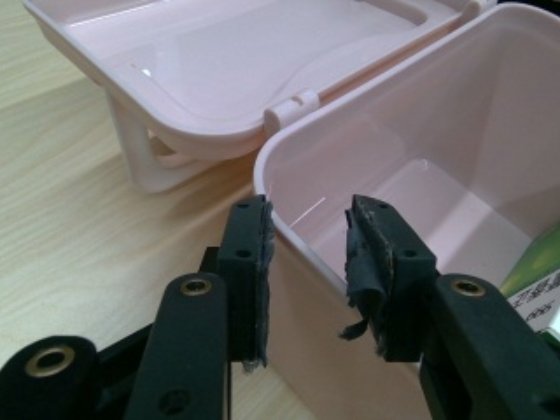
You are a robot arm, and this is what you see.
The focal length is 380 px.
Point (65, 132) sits 27 cm from the camera.
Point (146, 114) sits 14 cm from the camera.
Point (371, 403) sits 11 cm from the camera.
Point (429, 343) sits 7 cm from the camera.
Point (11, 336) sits 19 cm from the camera.
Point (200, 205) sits 25 cm from the camera.
